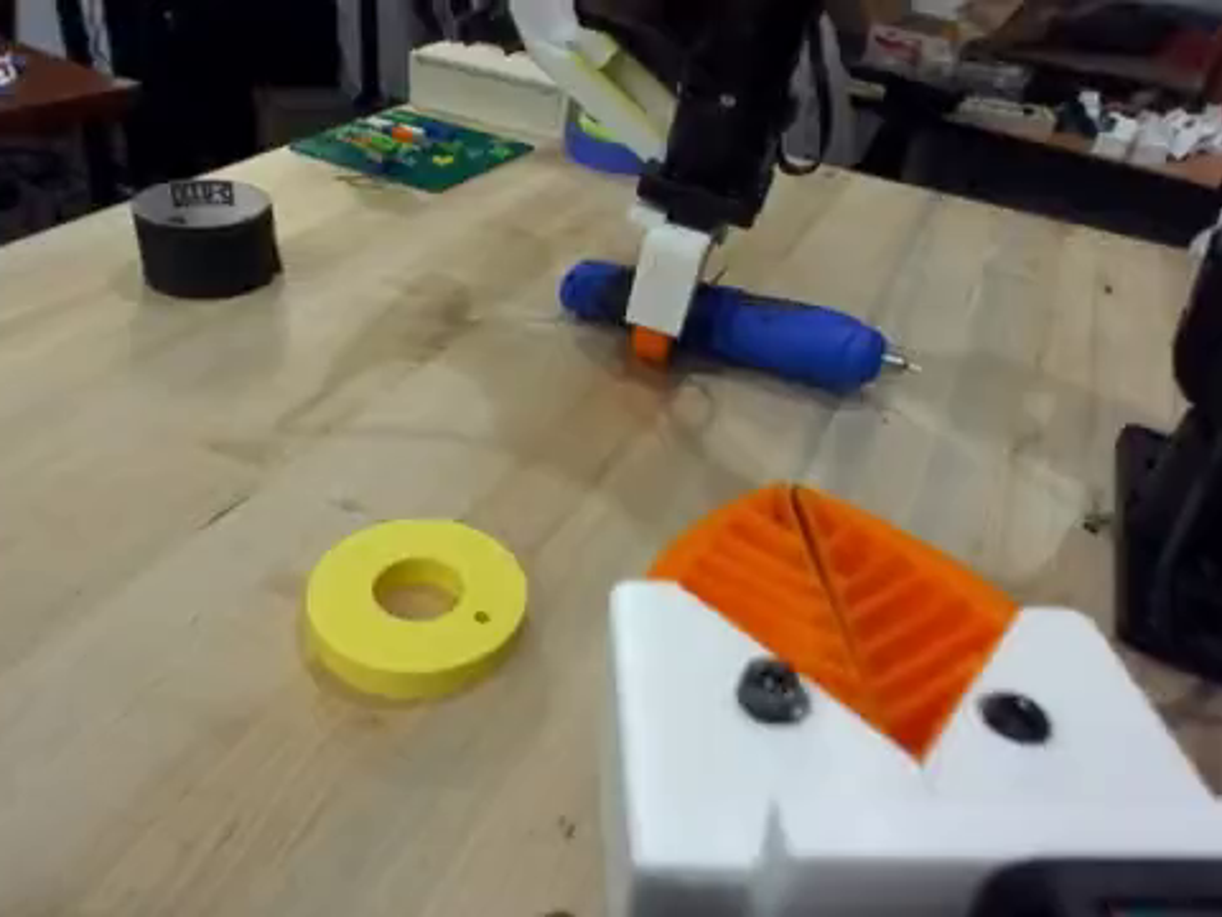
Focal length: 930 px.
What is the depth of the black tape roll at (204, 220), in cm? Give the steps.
True span ≈ 7.9 cm
Edge pixels: (141, 249), (272, 227)
Span in pixels = sqrt((272 - 141)^2 + (249 - 227)^2) = 133 px
Distance from the camera = focal length * true span / span in pixels = 930 * 7.9 / 133 = 55.2 cm
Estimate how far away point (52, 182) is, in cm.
281.6
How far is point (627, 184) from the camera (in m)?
0.827
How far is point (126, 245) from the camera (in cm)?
63.2
